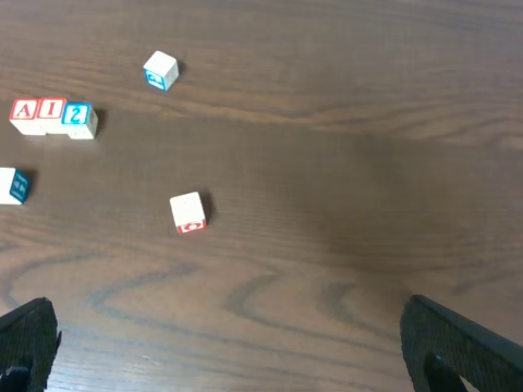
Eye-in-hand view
**Advance the TCP 24 inches along its approach direction: would it remain short of the plain white block @ (186, 205)? Answer yes or no.**
no

**In which lateral direction, left or right, does the picture block @ (4, 186) sit relative to the gripper?**
left

**What forward advance puts the fingertips level with the picture block @ (4, 186) in inches?**
10.3 inches

**How much left-right adjustment before the fingers are lined up with the plain white block @ (186, 205) in inches?**
left: 1.5 inches

